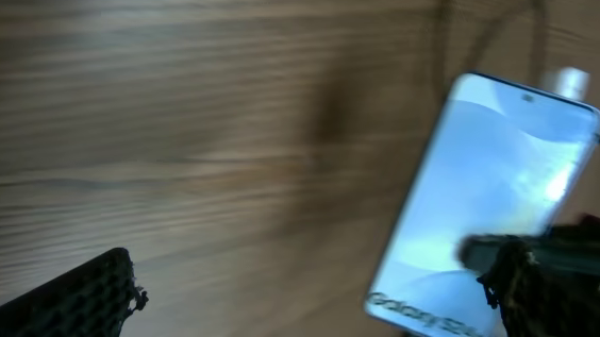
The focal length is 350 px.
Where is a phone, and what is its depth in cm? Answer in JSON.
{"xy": [514, 139], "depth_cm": 17.1}
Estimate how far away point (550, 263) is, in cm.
17.4
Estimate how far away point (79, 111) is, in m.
0.19
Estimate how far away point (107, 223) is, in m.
0.21
